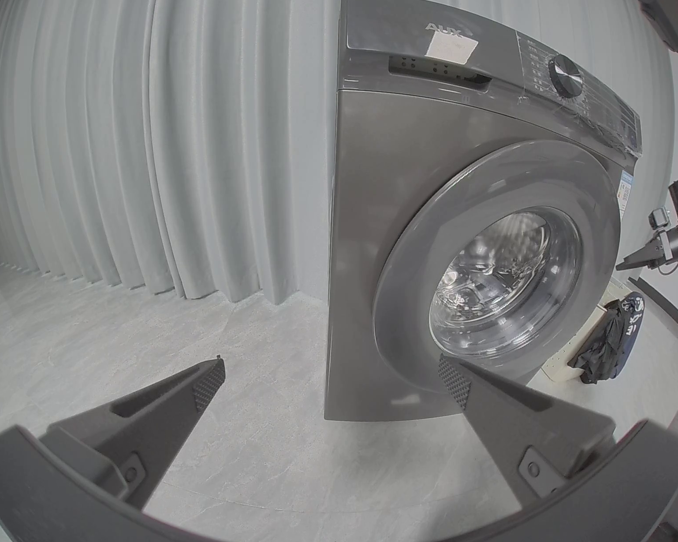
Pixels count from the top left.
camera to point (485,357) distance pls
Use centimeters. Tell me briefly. Measured from the camera, point (485,357) is 40.6 centimeters away.
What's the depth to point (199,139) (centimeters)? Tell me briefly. Point (199,139) lies at roughly 61.8 centimeters from the camera.
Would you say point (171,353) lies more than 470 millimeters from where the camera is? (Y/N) Y
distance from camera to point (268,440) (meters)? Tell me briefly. Relative to the camera, point (268,440) sits at a depth of 0.511 meters.
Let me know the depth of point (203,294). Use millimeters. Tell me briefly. In this image, the depth of point (203,294) is roughly 947 millimeters.
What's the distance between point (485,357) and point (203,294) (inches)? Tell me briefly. A string stretched from point (485,357) to point (203,294) would measure 41.4 inches.
